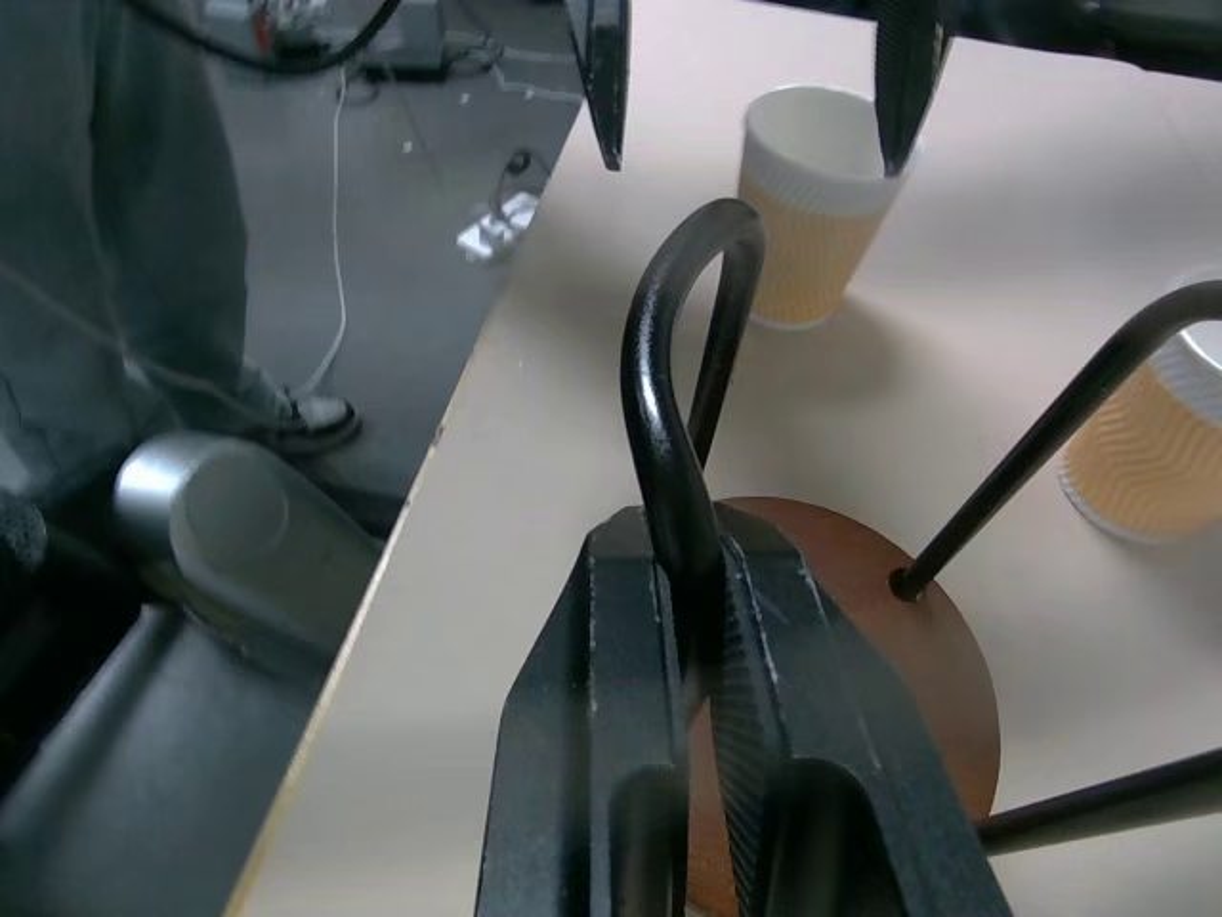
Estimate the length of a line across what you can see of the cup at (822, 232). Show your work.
True size ≈ 9.9 cm
Edges: (822, 88), (822, 319)
Size in pixels = 319 − 88 = 231 px
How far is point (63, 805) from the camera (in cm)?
87.4
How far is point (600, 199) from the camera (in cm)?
39.9
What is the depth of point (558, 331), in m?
0.34
